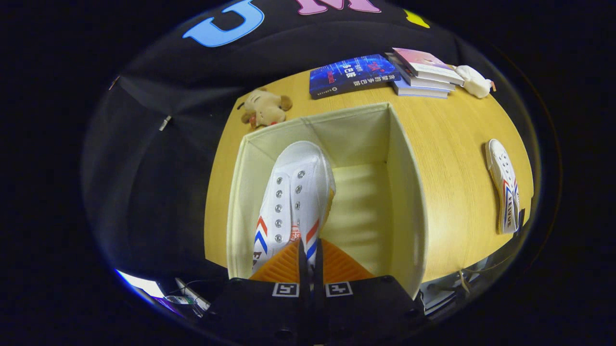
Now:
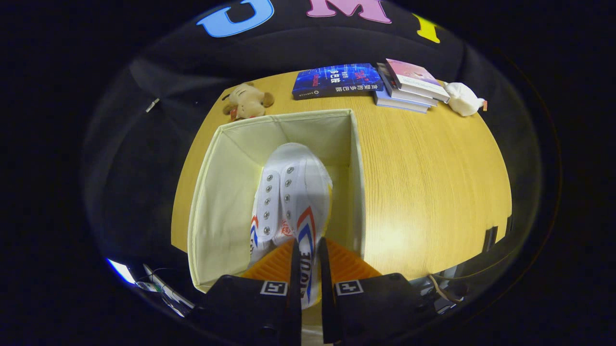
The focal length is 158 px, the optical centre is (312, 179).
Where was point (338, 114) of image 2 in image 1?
[376, 108]
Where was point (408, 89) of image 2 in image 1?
[424, 76]
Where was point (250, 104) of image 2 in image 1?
[268, 109]
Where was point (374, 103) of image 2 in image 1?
[395, 93]
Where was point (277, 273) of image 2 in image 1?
on the gripper
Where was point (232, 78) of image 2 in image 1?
[242, 86]
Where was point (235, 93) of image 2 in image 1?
[249, 100]
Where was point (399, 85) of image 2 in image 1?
[416, 73]
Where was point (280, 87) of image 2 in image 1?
[295, 89]
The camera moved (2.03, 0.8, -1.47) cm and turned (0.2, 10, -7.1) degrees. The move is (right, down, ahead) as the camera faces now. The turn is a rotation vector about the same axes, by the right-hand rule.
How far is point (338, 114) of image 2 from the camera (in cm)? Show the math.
In image 1: (376, 108)
Lens distortion: too large to triangulate
Depth ≈ 16.0 cm
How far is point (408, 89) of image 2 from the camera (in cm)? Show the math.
In image 1: (424, 76)
Lens distortion: too large to triangulate
Depth ≈ 29.2 cm
